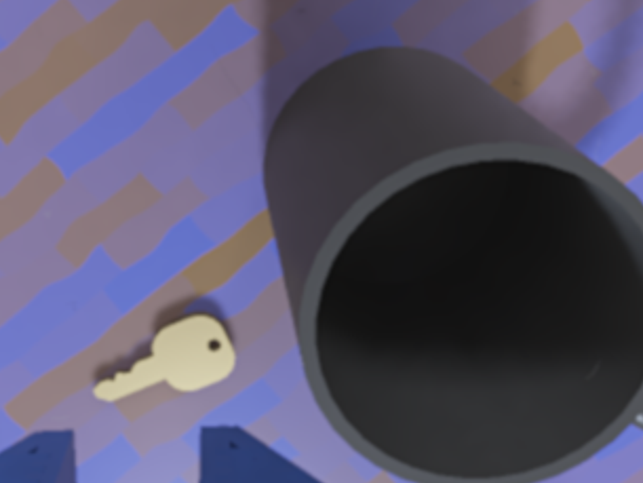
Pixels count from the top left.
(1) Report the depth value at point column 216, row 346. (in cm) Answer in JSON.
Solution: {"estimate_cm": 28.0}
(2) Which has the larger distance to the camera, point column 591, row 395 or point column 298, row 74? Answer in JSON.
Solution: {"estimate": "point column 298, row 74"}
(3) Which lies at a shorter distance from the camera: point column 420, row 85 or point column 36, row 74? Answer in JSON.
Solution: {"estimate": "point column 420, row 85"}
